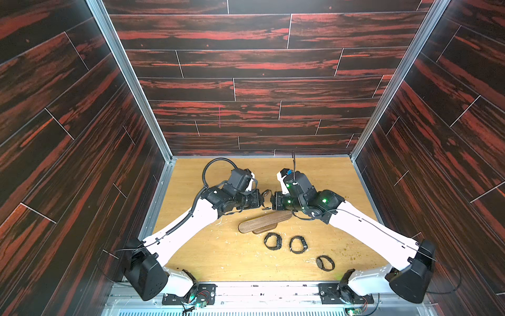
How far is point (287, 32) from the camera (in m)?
0.729
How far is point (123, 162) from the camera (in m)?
0.841
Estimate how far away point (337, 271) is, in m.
0.814
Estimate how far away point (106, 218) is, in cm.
74.6
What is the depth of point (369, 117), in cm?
103.3
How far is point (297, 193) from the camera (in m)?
0.567
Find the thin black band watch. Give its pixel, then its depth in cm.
(319, 263), 80.8 cm
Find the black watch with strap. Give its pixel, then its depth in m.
(305, 246), 0.838 m
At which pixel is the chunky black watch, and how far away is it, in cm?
(279, 244), 84.0 cm
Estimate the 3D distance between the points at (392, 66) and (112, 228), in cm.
135.8
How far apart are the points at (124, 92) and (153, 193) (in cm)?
53.2
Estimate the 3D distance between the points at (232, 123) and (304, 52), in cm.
47.0
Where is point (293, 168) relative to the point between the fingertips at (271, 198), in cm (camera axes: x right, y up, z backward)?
6.9, 11.6, 9.2
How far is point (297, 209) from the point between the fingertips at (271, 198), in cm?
17.5
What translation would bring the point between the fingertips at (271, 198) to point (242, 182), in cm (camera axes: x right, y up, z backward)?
-10.7, 7.1, 17.0
